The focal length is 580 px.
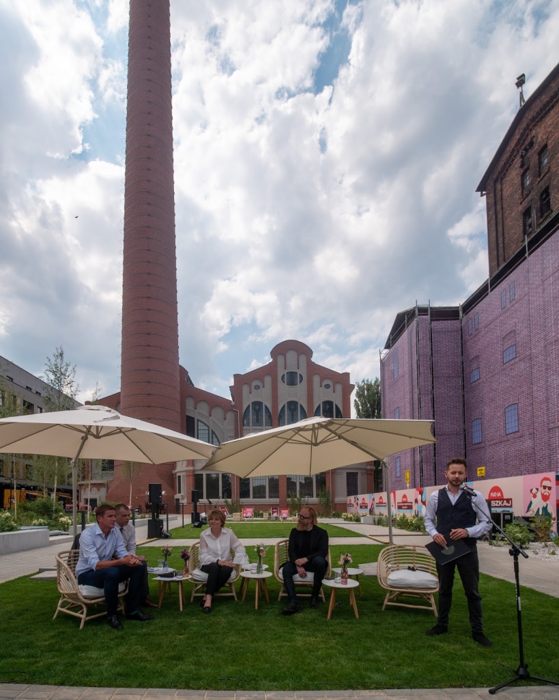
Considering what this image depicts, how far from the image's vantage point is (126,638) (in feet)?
18.2

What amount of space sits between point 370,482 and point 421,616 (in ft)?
122

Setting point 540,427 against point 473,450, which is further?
point 473,450

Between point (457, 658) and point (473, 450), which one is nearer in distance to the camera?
point (457, 658)

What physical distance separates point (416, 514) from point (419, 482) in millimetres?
5929

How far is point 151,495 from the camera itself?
19781mm

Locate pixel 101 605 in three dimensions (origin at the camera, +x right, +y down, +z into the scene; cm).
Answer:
(-211, 302, 682)

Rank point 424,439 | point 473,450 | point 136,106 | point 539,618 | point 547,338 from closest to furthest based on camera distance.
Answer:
point 539,618, point 424,439, point 547,338, point 473,450, point 136,106

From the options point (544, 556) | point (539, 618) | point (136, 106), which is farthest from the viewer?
point (136, 106)

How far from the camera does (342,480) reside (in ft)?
139

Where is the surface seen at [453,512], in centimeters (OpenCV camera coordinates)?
(167, 155, 550)

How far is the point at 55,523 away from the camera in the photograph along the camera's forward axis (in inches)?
808

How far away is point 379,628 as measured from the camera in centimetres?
588

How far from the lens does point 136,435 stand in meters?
8.77

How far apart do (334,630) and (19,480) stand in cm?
4791

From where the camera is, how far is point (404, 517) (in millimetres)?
23375

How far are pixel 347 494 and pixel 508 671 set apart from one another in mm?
39002

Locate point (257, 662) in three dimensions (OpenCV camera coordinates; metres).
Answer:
(-0.18, 2.57, 4.75)

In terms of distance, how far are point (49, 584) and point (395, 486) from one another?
27.4 metres

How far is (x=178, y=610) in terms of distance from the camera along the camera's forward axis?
7082 millimetres

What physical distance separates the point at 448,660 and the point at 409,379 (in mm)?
27360

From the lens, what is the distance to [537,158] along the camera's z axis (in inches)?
1153

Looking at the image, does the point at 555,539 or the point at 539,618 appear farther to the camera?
the point at 555,539
